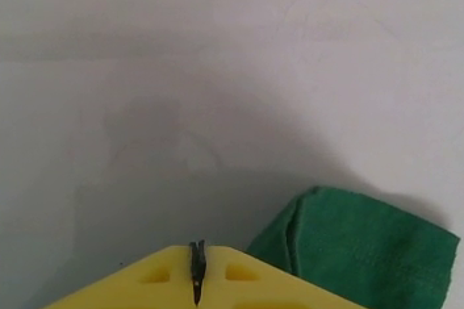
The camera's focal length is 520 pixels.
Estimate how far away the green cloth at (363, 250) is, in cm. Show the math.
Real span ≈ 7.2 cm
Endpoints: (286, 208), (445, 296)
Apparent span = √((445 − 286)² + (296 − 208)²) = 182 px
Depth = focal length × real span / apparent span = 520 × 7.2 / 182 = 20.6 cm
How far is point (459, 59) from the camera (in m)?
0.215
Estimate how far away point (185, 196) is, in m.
0.200
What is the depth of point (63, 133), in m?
0.197
